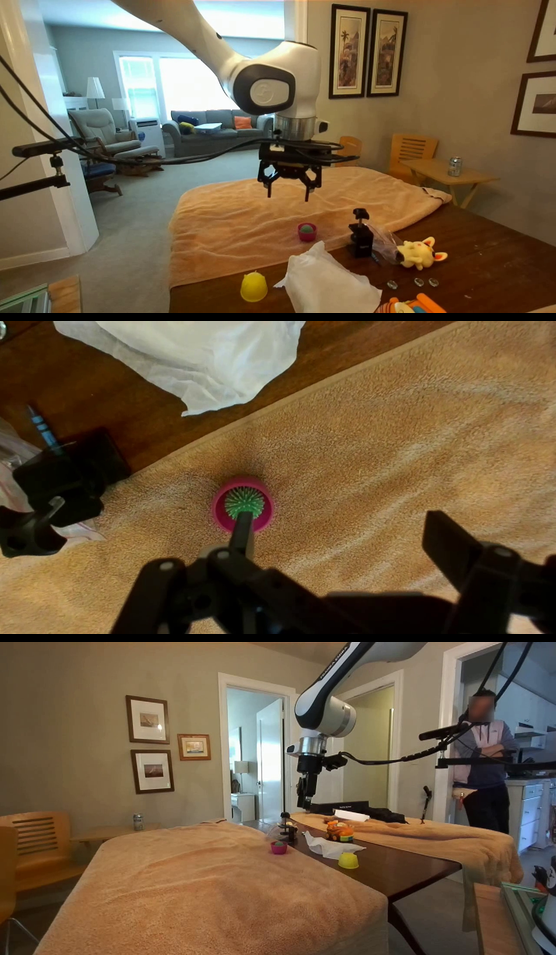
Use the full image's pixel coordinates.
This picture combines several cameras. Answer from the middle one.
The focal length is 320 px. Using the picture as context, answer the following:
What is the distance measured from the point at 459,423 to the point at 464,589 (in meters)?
0.270

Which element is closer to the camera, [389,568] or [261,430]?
[261,430]

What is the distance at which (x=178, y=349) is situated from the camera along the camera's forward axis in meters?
0.235

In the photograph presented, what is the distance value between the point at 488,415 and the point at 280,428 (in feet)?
0.671

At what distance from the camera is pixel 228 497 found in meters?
0.303

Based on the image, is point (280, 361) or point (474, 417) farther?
point (474, 417)

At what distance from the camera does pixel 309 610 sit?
81mm

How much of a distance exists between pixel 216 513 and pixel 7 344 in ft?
0.716

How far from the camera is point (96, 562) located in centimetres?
36.0

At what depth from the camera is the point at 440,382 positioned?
29.4 centimetres

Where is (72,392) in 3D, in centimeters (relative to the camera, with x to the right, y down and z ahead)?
(-18.2, -7.7, 27.9)

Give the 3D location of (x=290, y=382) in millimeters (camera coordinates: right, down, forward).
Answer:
(10, -88, 289)

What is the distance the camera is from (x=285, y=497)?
0.340 metres

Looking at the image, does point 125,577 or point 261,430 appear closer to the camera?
point 261,430

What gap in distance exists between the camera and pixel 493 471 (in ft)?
1.121

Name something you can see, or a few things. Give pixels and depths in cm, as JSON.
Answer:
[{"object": "purple bowl", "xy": [218, 512], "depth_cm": 30.4}, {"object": "green ball", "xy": [244, 499], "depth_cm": 30.2}]

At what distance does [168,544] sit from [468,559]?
30.9cm

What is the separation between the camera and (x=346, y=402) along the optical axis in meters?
0.297
